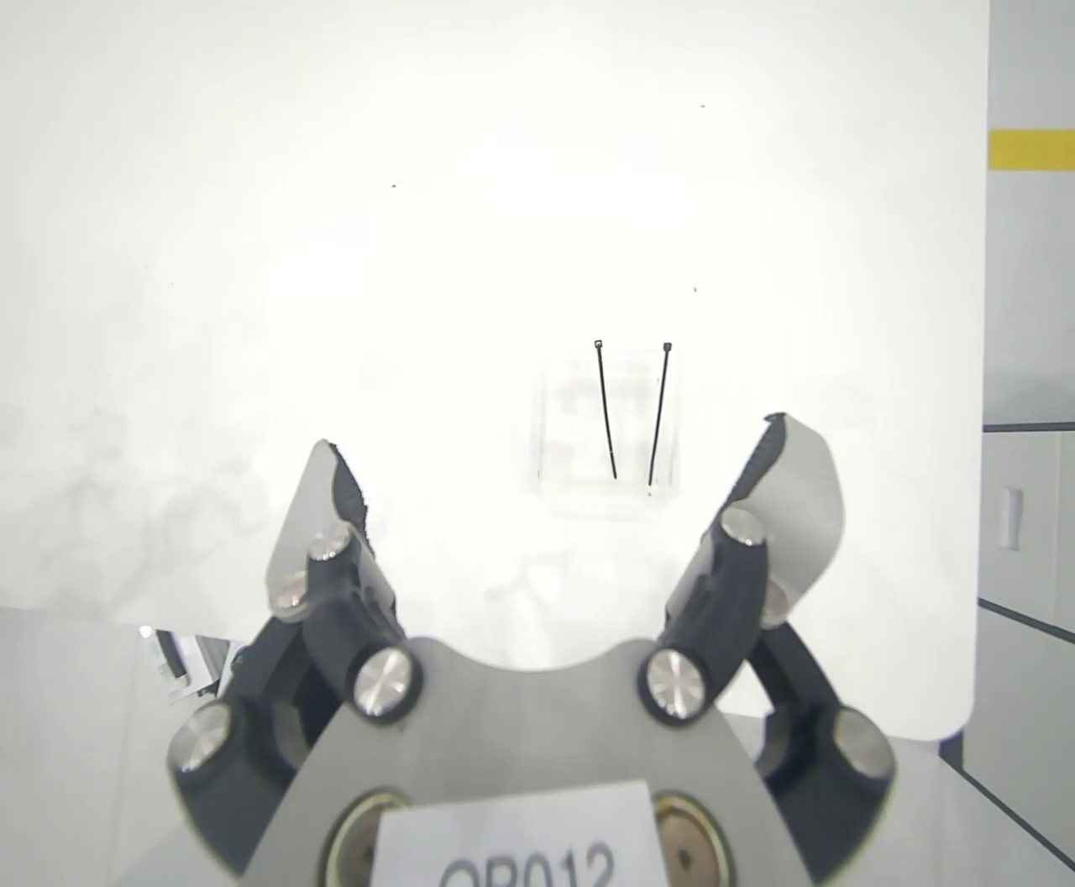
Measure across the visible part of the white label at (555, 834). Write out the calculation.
Real size ≈ 3.4 cm
Endpoints: (379, 834), (657, 834)
Size in pixels = 657 − 379 = 278 px
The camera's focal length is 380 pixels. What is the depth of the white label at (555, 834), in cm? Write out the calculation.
Depth = focal length × real size / size in pixels = 380 × 3.4 / 278 = 4.6 cm
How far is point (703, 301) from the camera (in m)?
0.27
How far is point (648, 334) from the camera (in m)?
0.28
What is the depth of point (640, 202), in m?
0.28
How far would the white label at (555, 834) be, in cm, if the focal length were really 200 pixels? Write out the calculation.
Depth = focal length × real size / size in pixels = 200 × 3.4 / 278 = 2.4 cm
